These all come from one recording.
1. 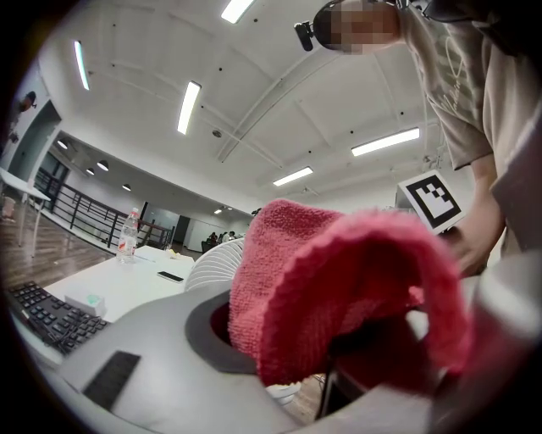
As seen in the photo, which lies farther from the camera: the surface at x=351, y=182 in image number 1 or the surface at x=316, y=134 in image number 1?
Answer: surface at x=351, y=182 in image number 1
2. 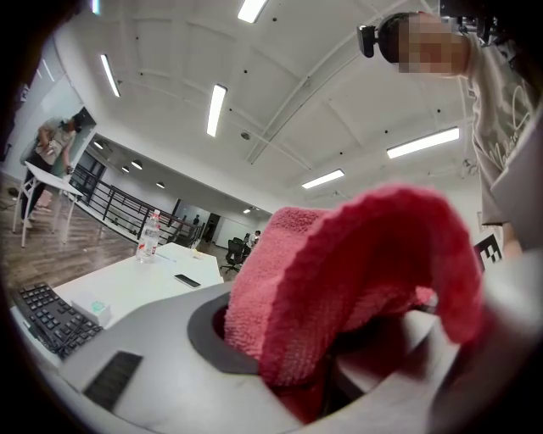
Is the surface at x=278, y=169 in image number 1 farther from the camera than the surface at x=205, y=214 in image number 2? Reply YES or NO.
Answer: NO
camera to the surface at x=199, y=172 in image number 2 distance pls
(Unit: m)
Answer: 2.97
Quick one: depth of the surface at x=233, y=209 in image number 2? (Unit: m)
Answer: 5.06
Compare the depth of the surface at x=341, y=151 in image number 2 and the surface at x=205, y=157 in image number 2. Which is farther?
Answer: surface at x=205, y=157 in image number 2
